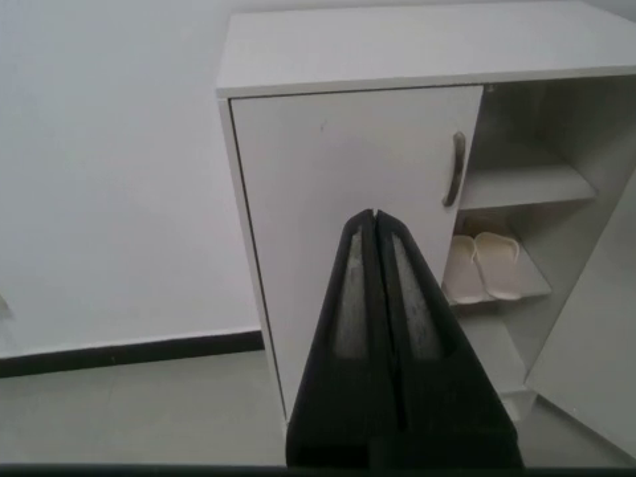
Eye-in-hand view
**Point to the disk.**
not visible

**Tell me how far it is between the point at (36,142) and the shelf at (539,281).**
approx. 72.5 cm

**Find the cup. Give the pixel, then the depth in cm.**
not visible

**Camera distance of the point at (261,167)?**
approx. 36.1 cm

